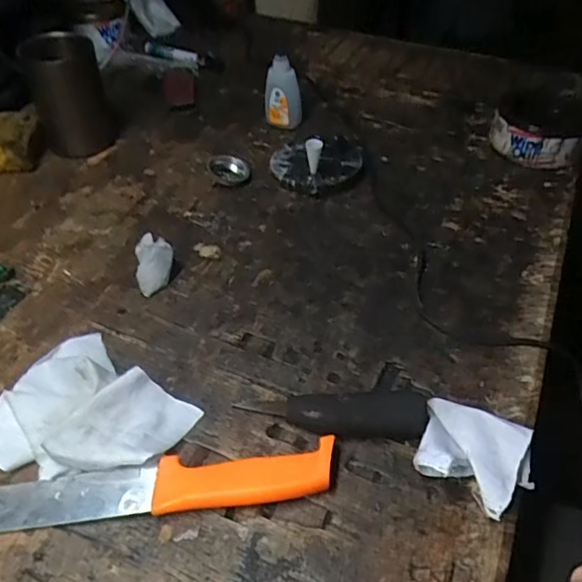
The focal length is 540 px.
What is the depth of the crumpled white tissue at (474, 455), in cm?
35.0
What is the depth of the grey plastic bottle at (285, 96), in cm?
62.7
